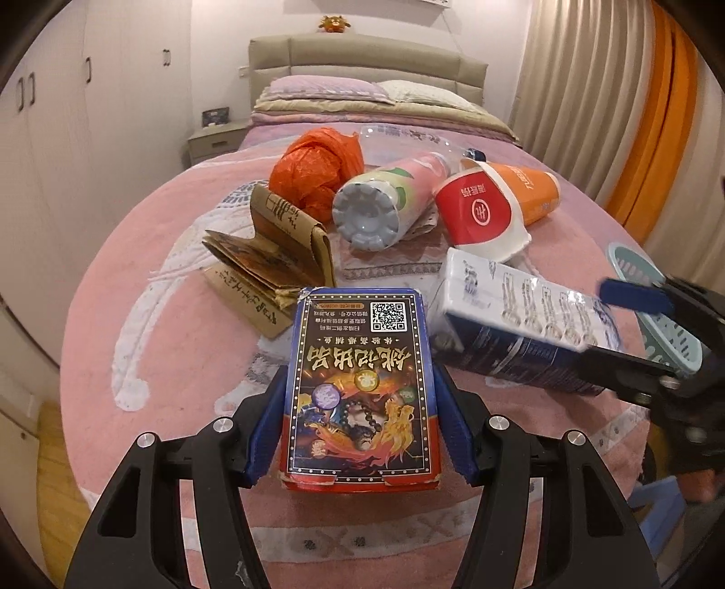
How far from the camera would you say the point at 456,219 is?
0.607ft

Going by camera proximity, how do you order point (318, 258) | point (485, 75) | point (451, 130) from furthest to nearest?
point (485, 75) > point (451, 130) > point (318, 258)

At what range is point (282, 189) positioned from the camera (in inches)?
7.12

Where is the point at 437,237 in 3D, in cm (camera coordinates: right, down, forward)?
(6.2, -5.3, 22.3)

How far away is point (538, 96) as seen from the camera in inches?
61.14

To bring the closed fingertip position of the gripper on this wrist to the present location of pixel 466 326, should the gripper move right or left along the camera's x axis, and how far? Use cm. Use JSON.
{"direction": "right", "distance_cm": 4.9}

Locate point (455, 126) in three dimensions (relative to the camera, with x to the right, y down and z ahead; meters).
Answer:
(0.562, -1.072, 1.401)

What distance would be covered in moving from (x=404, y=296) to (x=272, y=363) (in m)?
0.08

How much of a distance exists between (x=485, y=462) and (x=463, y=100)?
6.776 ft

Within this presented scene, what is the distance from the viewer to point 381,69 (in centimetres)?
151.5

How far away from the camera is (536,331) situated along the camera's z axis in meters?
0.12

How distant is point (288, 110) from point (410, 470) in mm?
1580

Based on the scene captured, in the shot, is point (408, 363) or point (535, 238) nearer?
point (408, 363)

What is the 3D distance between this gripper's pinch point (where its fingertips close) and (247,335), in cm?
7.1

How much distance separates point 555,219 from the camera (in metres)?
0.28

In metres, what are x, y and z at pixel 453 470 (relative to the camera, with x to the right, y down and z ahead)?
(0.043, 0.081, 0.110)

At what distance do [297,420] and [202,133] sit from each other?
7.183 ft

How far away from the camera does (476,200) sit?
0.18 metres

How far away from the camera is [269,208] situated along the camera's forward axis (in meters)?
0.15

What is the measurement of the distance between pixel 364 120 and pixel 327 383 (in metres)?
1.55

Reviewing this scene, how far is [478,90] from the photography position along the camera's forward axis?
1.72 metres

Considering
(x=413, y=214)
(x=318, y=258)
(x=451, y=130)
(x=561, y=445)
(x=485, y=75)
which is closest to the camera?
(x=561, y=445)

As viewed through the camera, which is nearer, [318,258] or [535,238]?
[318,258]

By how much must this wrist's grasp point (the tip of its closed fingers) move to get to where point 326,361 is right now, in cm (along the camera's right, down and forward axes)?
(-1.5, -1.1, -2.2)

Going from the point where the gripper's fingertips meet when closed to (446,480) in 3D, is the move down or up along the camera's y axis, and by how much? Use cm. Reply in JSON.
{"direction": "down", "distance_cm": 4.9}

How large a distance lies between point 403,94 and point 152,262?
1.72 m

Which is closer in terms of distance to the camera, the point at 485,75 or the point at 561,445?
the point at 561,445
